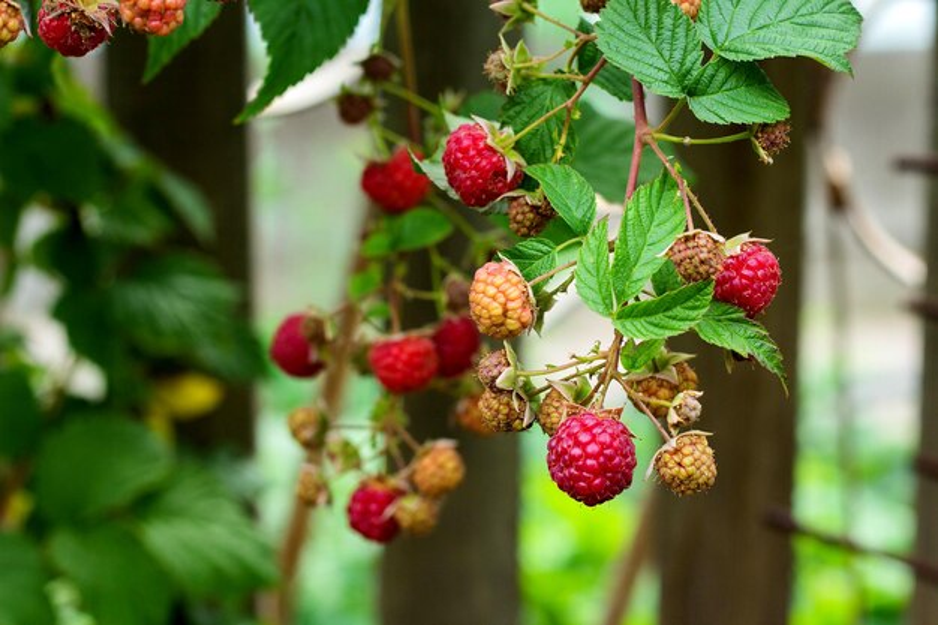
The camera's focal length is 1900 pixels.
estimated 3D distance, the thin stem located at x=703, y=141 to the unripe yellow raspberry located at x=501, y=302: 0.067 m
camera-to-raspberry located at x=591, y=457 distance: 0.386 m
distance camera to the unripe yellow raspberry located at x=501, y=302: 0.397 m
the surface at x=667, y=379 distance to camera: 0.423 m
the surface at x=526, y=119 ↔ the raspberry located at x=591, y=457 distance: 0.096 m
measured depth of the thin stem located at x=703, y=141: 0.430 m
